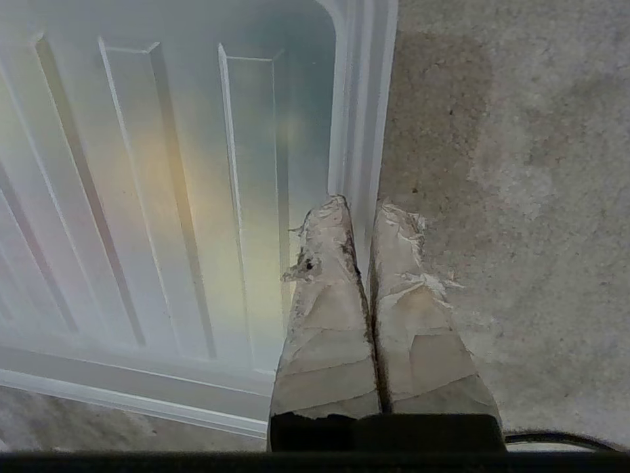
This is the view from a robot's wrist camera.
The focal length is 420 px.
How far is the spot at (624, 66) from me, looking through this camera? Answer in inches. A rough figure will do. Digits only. 6
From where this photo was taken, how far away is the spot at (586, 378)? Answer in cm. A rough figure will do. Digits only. 23
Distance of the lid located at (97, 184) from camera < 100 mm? no
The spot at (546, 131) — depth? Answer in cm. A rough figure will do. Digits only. 16
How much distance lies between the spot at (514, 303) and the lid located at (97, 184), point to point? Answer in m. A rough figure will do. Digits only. 0.22
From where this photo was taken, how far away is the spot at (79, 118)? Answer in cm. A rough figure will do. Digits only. 19
